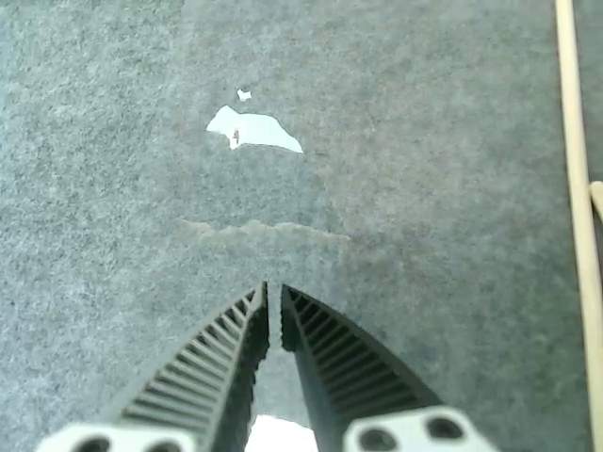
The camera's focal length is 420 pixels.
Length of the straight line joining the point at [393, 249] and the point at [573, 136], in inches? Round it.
About 3 inches apart.
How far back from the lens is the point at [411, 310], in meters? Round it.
I'd estimate 0.16 meters.
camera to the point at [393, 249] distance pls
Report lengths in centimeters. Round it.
16 centimeters, roughly.
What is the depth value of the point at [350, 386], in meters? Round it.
0.09 meters from the camera.
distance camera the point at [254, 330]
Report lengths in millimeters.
The depth is 111 millimeters.
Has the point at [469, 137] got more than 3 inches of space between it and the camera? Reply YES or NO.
YES.
